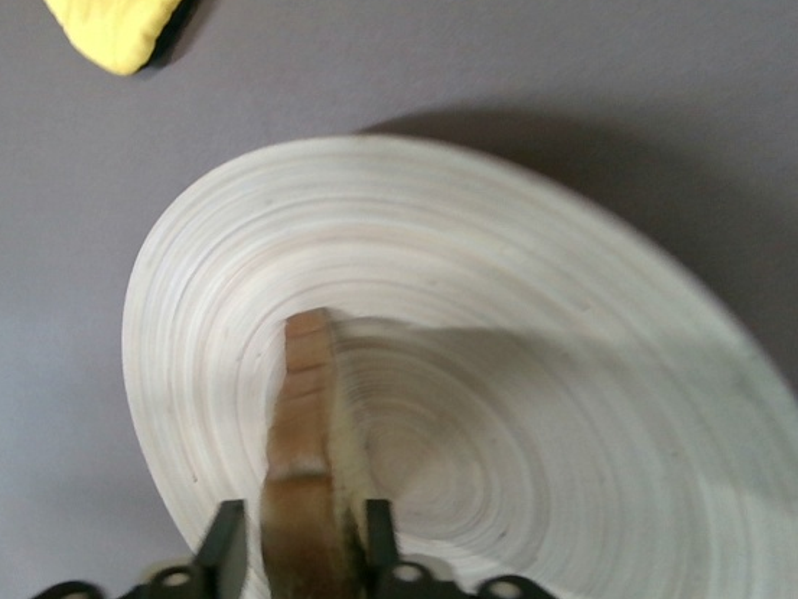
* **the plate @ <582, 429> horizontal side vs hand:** right
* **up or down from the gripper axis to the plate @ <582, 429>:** up
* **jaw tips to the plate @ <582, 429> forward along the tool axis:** 2.3 centimetres
